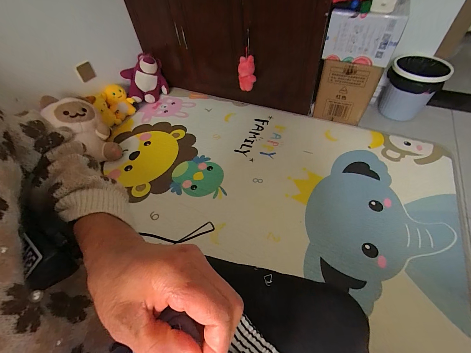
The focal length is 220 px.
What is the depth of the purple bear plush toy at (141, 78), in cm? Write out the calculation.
Opposite edges: (138, 55), (156, 101)
Actual size ≈ 33.1 cm
Size in the image = √((156 - 138)² + (101 - 55)²) = 49 px
Depth = focal length × actual size / size in the image = 220 × 33.1 / 49 = 148.6 cm
